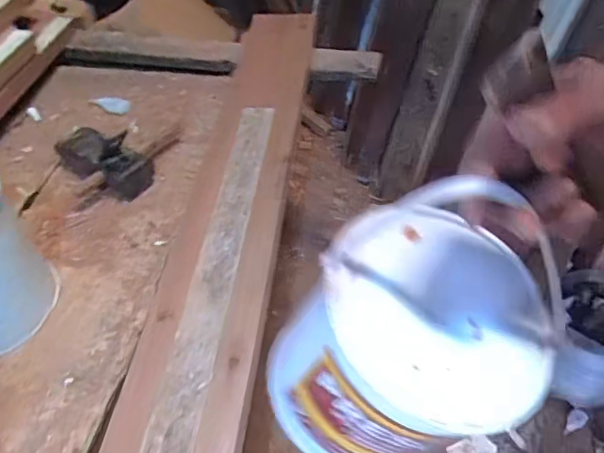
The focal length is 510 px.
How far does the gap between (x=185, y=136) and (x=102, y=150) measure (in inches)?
6.00

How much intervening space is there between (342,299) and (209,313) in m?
0.263

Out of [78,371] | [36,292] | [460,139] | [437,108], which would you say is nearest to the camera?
[78,371]

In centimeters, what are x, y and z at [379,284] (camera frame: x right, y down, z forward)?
(5.5, 4.1, 36.6)

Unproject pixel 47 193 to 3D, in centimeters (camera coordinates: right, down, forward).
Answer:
(-43.8, -5.8, 88.0)

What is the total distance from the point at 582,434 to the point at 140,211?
1.224 metres

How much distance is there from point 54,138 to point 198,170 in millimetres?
344

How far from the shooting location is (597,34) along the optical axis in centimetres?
108.3

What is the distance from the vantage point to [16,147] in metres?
0.961

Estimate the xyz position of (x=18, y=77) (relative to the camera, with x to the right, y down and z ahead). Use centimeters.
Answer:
(-60.7, -31.9, 109.7)

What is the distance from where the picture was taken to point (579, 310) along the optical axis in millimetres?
1297

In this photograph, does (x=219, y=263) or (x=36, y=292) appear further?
(x=36, y=292)

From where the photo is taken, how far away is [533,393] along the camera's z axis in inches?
14.03

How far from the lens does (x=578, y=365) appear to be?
1.213 meters

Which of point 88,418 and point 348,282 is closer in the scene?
point 348,282

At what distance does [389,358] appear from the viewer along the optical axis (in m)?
0.343

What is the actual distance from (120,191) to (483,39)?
0.892 meters

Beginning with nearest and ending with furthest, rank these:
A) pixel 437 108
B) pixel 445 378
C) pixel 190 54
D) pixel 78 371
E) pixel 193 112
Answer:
pixel 445 378, pixel 78 371, pixel 193 112, pixel 190 54, pixel 437 108

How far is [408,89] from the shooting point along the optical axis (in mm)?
1302

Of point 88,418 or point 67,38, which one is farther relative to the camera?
point 67,38

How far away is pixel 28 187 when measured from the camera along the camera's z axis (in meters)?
0.883

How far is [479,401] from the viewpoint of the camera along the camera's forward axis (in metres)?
0.342

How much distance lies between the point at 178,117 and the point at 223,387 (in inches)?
23.97
